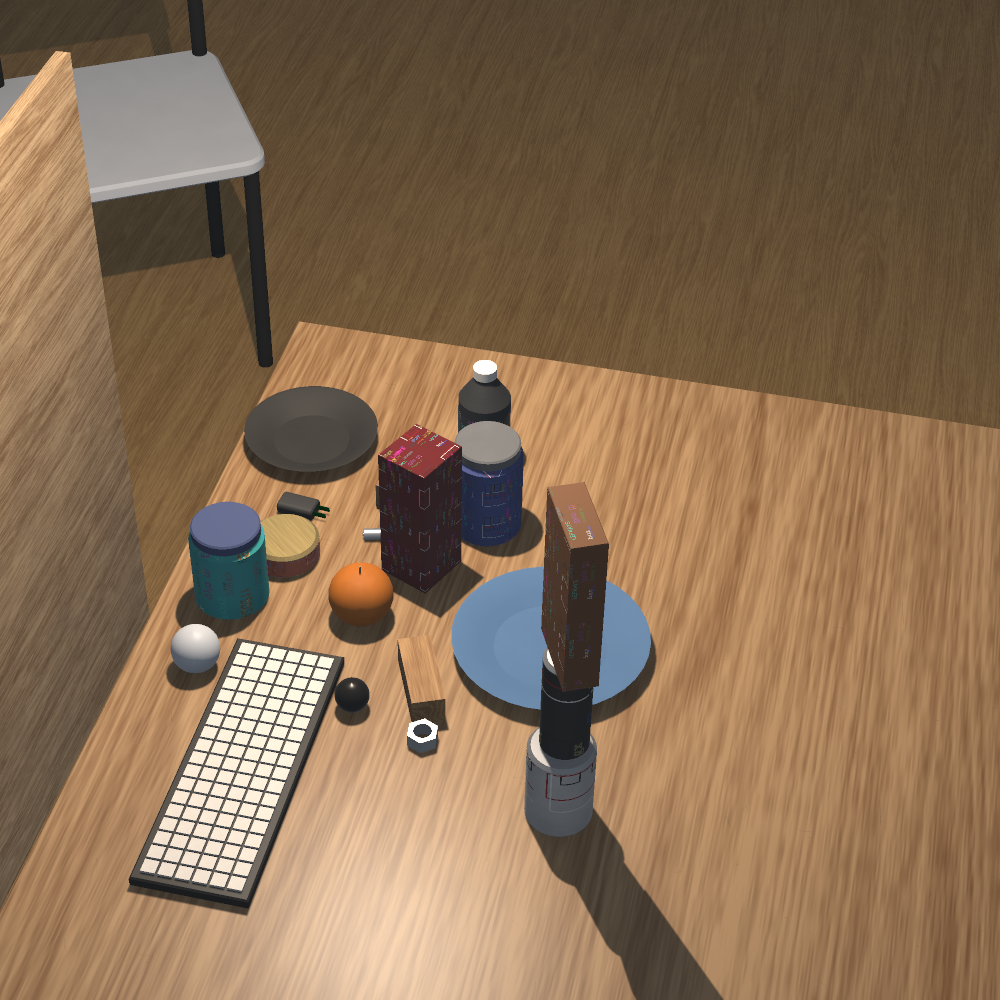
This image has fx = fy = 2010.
In this photo, of the can near (563,716) and the jar near (491,483), the one closer to the camera is the can.
Pixel (606,680) has a depth from the camera of 2.31 m.
In this image, the depth of the ball near (195,648) is roughly 2.29 m.
